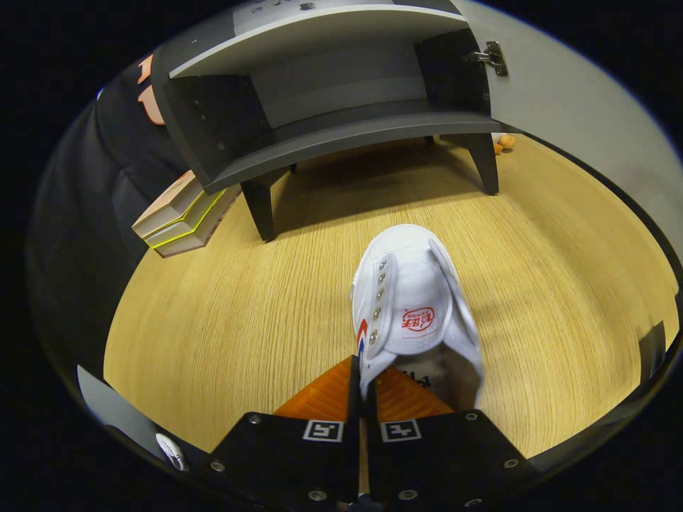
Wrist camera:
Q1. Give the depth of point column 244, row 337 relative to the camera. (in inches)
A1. 8.8 in

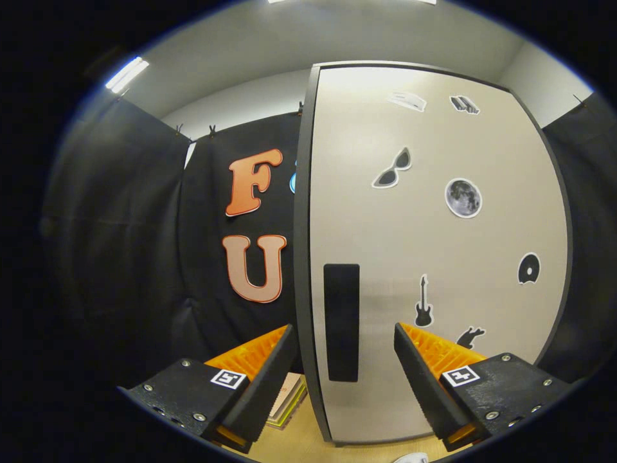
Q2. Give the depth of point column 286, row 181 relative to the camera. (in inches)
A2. 32.2 in

